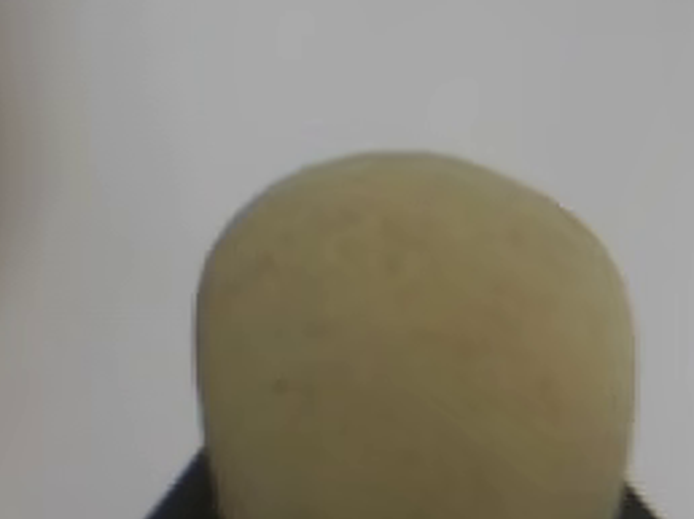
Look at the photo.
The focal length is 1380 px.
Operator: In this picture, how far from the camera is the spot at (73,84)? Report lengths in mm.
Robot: I'd say 282 mm.
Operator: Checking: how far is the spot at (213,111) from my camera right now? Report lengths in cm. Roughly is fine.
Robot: About 28 cm from the camera.
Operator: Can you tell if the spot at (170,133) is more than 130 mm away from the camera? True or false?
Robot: True.
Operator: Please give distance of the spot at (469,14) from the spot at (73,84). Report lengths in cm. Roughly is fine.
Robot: My estimate is 8 cm.
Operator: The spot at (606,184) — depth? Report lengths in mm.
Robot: Maybe 277 mm.
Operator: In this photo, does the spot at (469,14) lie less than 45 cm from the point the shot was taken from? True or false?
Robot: True.
